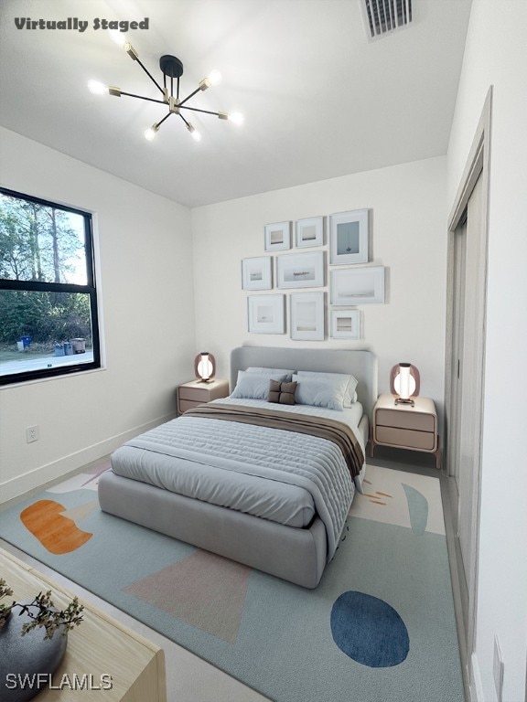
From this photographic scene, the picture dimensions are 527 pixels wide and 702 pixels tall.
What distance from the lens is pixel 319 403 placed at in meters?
3.06

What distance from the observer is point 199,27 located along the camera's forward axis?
5.41 ft

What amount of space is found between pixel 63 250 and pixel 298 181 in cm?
245

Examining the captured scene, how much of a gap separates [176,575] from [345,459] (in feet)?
4.18

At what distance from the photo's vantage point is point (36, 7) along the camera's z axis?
1548mm

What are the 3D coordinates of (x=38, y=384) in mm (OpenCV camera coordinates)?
(-1886, 280, 2779)

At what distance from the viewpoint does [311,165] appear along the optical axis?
10.5 feet

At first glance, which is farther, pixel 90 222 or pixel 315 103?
pixel 90 222

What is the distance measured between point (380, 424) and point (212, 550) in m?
1.79

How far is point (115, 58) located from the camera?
6.01ft

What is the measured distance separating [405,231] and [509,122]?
7.96 ft

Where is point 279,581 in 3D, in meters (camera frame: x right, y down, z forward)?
(0.09, 1.23, 1.76)

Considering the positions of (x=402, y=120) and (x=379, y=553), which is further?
(x=402, y=120)

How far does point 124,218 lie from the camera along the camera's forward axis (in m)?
3.48

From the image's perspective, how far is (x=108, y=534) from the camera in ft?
7.06

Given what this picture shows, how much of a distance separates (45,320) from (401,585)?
10.6ft

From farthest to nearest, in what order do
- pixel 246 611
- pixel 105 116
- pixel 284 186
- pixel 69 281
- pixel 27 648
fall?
pixel 284 186
pixel 69 281
pixel 105 116
pixel 246 611
pixel 27 648

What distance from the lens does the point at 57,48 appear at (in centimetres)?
175

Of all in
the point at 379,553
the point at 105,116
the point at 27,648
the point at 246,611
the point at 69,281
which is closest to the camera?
the point at 27,648

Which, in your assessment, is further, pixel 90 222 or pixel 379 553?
pixel 90 222

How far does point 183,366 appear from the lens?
4.36m

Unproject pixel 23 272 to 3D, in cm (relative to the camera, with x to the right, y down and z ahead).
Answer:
(-196, -64, 270)

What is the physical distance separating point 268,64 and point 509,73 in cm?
142
